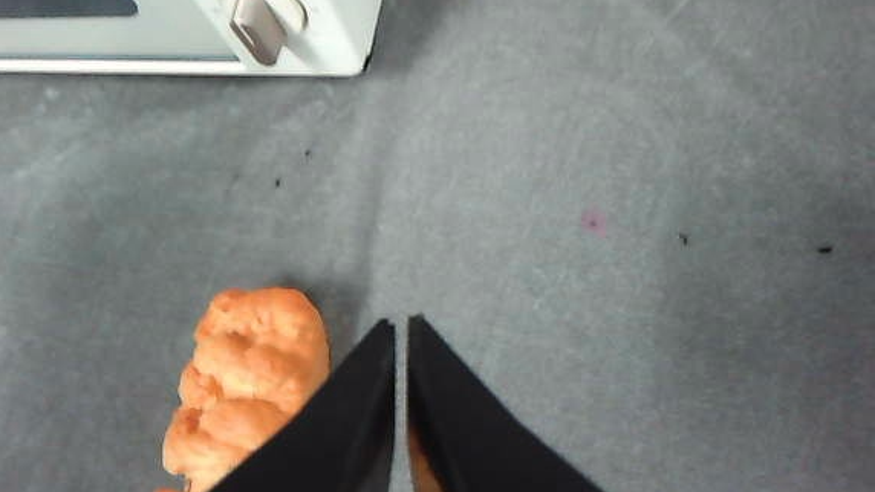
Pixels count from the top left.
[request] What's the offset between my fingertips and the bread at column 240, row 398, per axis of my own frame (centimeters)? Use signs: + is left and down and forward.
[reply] 6.0, 10.2, 11.1
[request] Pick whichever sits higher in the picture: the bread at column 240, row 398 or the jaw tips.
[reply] the jaw tips
